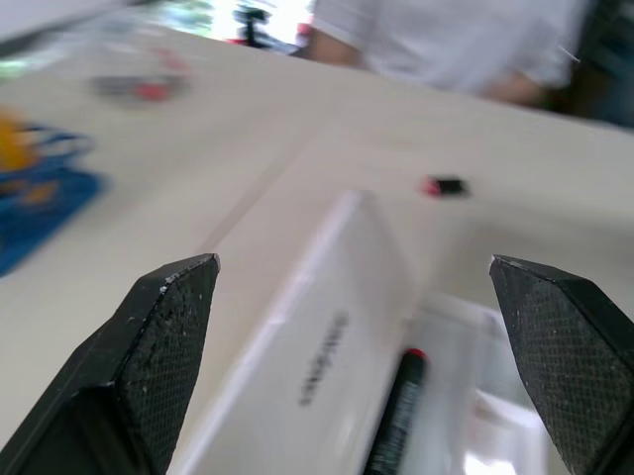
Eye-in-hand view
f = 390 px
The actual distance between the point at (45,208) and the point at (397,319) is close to 11 inches.
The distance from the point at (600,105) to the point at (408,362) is 34 inches.
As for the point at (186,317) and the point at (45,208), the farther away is the point at (45,208).
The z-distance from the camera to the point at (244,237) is 13 inches.
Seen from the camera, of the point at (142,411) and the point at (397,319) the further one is the point at (397,319).
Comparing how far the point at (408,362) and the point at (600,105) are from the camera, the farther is the point at (600,105).
